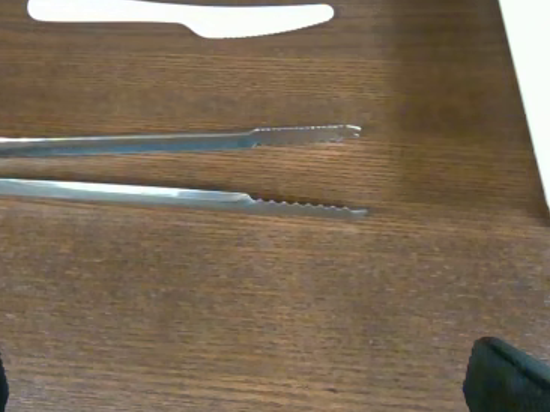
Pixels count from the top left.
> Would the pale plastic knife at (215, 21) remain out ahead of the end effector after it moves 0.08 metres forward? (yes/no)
yes
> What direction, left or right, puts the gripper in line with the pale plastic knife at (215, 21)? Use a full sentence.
In this image, the pale plastic knife at (215, 21) sits on the gripper's left.
